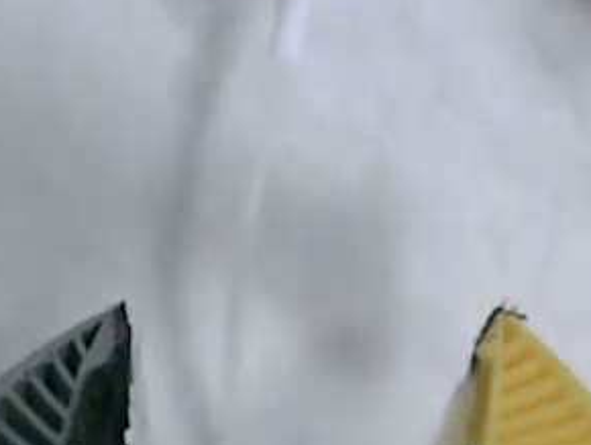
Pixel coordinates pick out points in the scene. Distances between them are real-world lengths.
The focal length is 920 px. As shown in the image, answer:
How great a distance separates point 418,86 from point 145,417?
0.213 feet

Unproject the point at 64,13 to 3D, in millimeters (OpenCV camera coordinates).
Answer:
(-34, -30, 131)

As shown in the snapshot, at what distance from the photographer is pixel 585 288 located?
0.465 feet

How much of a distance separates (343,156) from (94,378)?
0.164 feet

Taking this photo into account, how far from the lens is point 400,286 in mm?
140

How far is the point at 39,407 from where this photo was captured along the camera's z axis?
0.347 ft

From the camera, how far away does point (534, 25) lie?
0.14m

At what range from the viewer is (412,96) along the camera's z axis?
0.14 m

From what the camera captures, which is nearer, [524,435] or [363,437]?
[524,435]

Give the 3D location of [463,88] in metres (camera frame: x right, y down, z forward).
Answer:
(0.024, -0.019, 0.136)

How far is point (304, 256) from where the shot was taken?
139 millimetres

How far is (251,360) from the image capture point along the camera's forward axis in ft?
0.46

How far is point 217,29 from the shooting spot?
0.13 metres

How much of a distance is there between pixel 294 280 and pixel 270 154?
19 millimetres

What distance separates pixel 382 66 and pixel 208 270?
0.04m

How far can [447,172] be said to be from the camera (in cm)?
13.8

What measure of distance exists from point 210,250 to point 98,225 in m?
0.02

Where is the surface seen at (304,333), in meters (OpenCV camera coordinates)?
(0.001, 0.017, 0.141)
